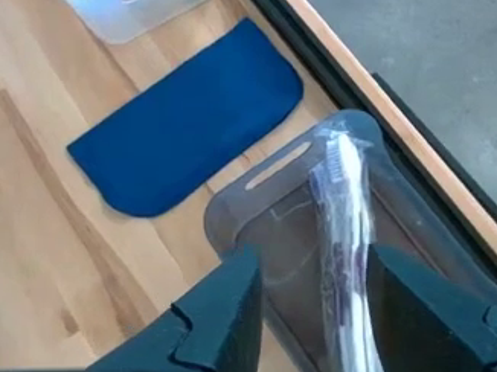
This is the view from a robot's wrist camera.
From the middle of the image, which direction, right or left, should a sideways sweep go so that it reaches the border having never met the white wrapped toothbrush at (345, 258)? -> left
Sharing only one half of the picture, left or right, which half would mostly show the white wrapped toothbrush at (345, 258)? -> right
